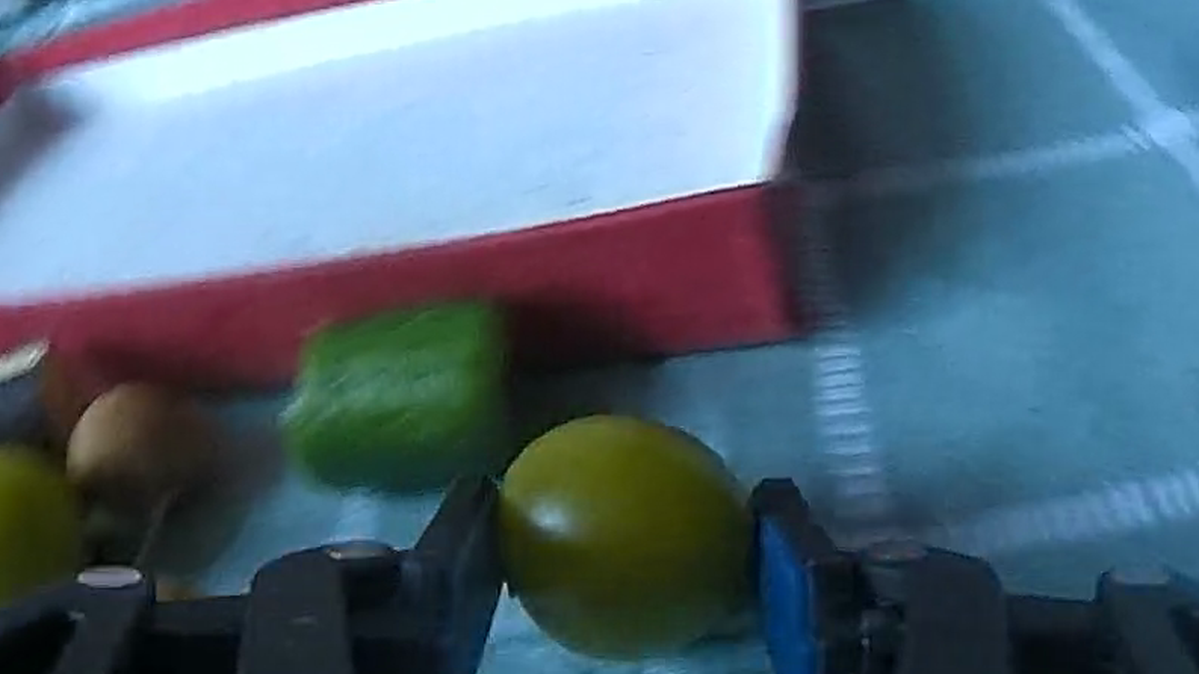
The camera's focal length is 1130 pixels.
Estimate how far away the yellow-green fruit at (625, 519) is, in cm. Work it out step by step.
True span: about 2.9 cm
Opposite edges: (625, 417), (625, 658)
Span in pixels = 658 - 417 = 241 px
Distance = focal length * true span / span in pixels = 1130 * 2.9 / 241 = 13.6 cm
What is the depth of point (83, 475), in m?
0.198
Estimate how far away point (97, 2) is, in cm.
57.2
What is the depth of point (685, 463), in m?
0.130
